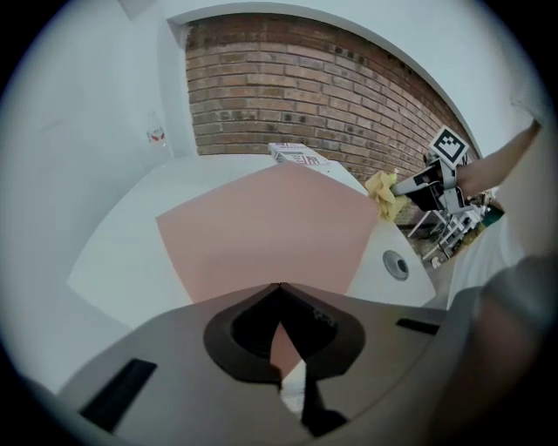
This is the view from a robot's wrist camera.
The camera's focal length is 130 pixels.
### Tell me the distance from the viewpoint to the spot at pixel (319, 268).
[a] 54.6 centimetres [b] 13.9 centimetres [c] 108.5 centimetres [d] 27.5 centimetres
b

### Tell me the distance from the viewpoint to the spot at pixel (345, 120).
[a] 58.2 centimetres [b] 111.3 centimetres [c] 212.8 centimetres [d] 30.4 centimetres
a

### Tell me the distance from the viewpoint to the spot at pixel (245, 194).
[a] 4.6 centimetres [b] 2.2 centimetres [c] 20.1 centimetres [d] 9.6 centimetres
c

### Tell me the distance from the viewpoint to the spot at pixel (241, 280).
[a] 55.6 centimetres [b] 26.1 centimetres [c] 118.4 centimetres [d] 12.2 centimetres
d

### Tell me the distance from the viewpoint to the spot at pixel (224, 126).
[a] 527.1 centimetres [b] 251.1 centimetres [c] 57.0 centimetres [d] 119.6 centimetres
c

